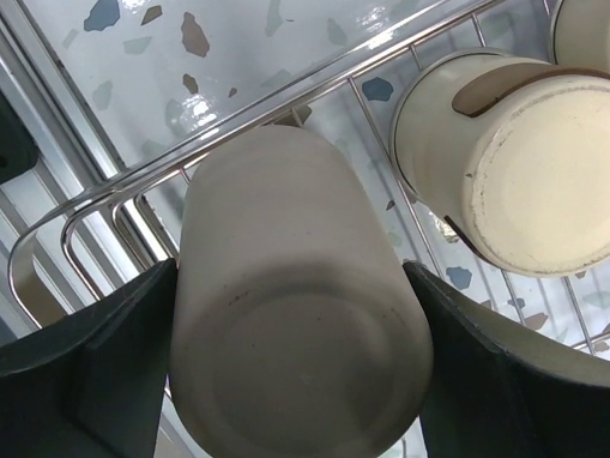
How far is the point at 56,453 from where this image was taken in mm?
72

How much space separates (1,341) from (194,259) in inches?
9.09

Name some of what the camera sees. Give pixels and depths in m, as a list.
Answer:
- cup (297, 355): 0.104 m

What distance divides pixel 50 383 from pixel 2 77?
8.35 inches

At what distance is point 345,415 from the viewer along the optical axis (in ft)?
0.359

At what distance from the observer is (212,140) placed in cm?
24.3

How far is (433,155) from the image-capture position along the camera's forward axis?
16.7 centimetres

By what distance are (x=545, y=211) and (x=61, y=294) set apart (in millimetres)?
253

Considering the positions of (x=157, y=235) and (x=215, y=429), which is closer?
(x=215, y=429)

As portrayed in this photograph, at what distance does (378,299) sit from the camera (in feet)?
0.338

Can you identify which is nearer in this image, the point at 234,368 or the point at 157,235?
the point at 234,368

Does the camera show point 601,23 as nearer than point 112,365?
No

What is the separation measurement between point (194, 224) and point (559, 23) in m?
0.176

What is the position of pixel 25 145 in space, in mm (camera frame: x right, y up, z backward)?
(-140, 42, -231)

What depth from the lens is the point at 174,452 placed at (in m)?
0.317

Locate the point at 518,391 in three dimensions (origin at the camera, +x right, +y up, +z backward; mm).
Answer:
(33, -25, -73)

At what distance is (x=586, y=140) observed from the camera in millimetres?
137

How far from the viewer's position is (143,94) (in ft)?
0.763
